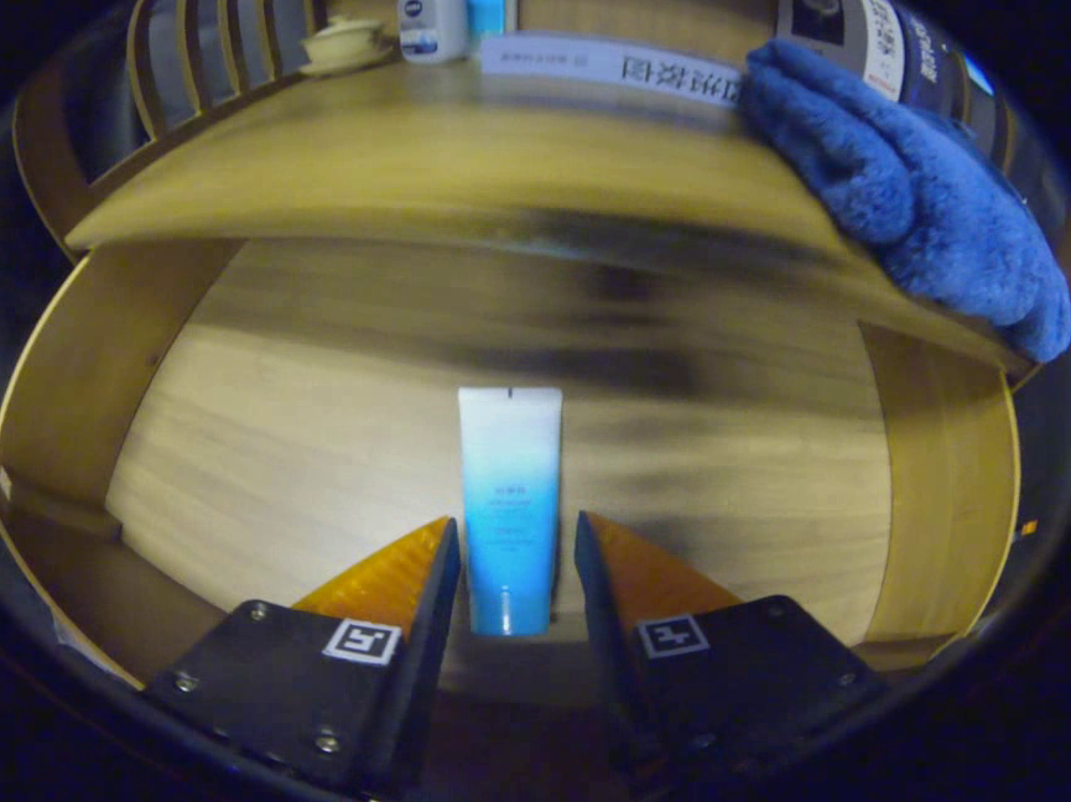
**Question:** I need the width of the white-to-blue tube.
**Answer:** about 0.033 meters

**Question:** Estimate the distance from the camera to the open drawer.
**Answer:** about 0.164 meters

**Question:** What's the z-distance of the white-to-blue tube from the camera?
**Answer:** about 0.130 meters

